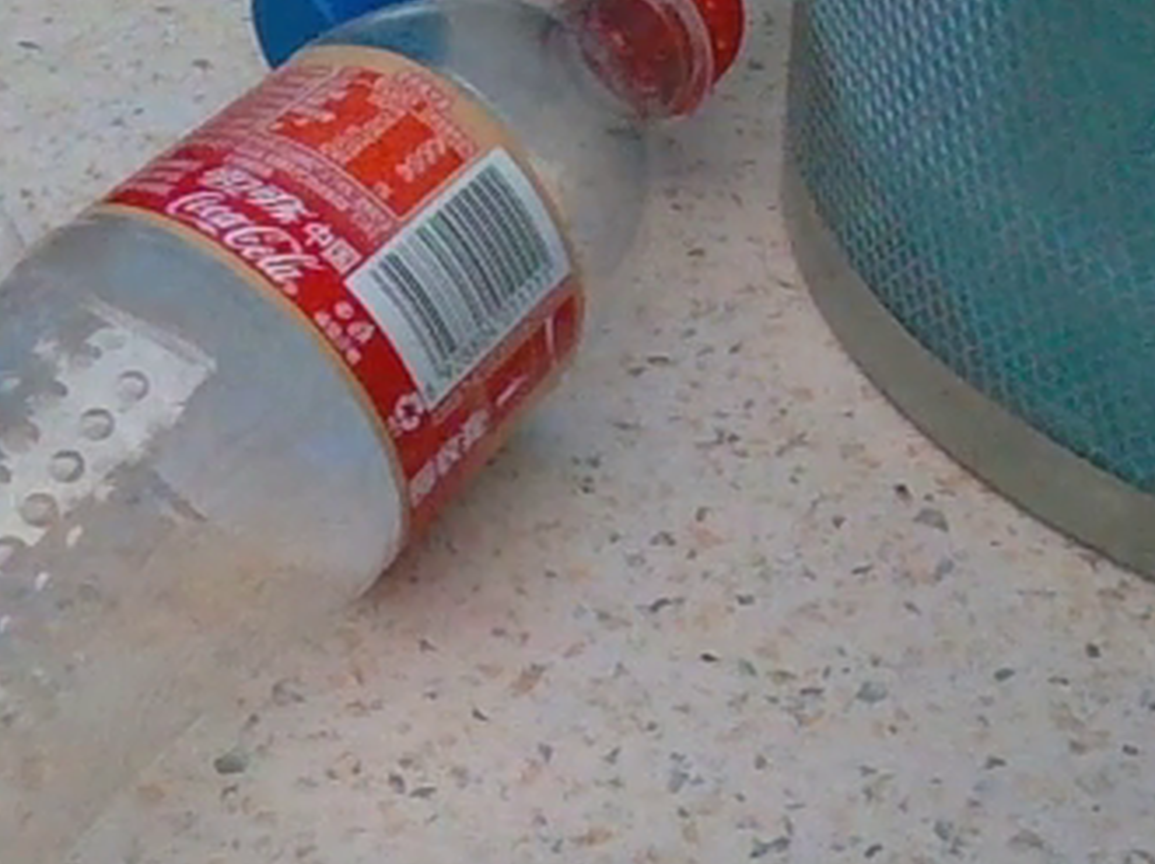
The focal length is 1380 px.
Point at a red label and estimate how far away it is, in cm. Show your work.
Location: (355, 183)
Endpoints: (242, 99), (526, 403)
Size in pixels = sqrt((526 - 242)^2 + (403 - 99)^2) = 416 px
Real size ≈ 5.6 cm
Depth = focal length * real size / size in pixels = 1380 * 5.6 / 416 = 18.6 cm
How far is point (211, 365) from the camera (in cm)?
16.3
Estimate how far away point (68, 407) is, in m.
0.163
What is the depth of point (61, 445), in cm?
16.1
